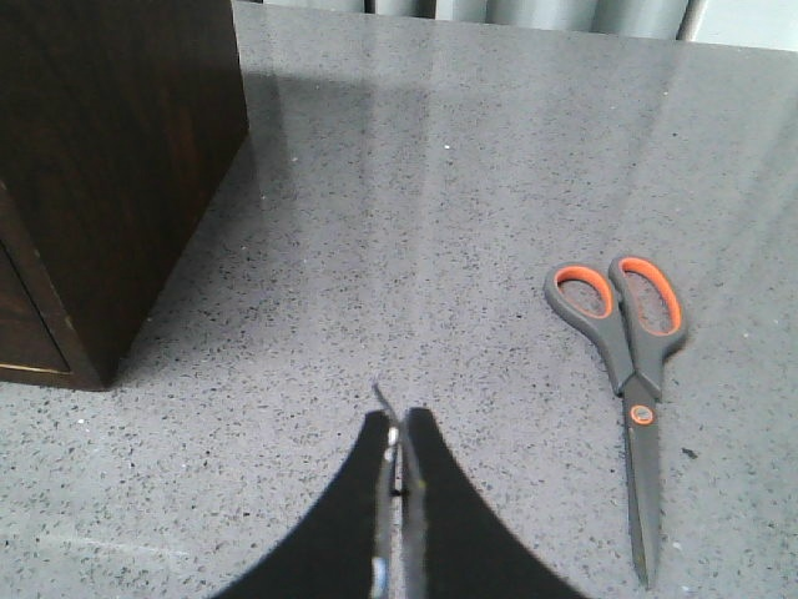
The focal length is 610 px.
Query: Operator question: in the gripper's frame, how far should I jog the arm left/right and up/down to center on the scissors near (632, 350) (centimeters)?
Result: 12.6 centimeters to the right, 7.7 centimeters down.
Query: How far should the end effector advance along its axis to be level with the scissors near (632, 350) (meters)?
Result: Approximately 0.197 meters.
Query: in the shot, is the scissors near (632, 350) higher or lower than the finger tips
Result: Higher.
